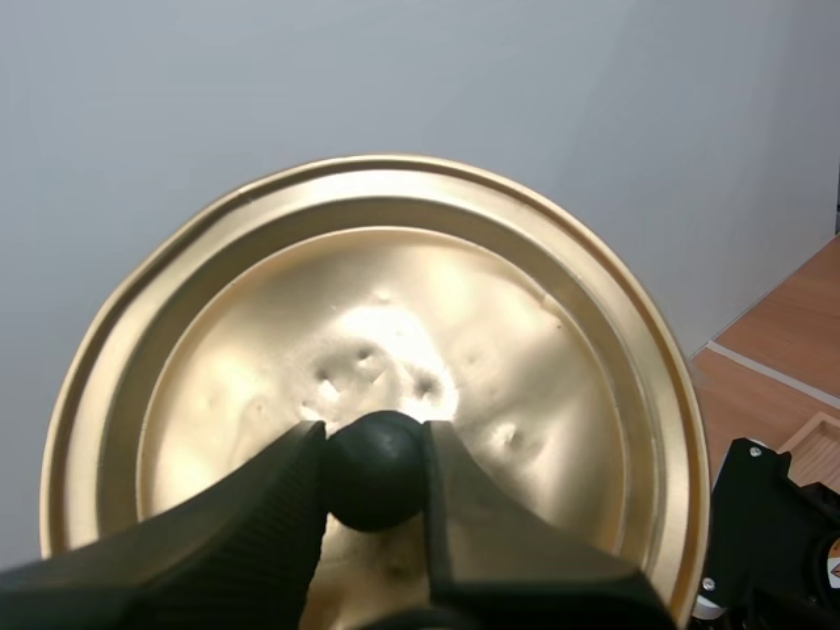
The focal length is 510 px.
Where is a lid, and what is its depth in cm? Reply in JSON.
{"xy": [348, 288], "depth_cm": 15.1}
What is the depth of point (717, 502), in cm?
32.8
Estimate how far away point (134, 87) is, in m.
0.265
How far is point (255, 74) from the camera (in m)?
0.290
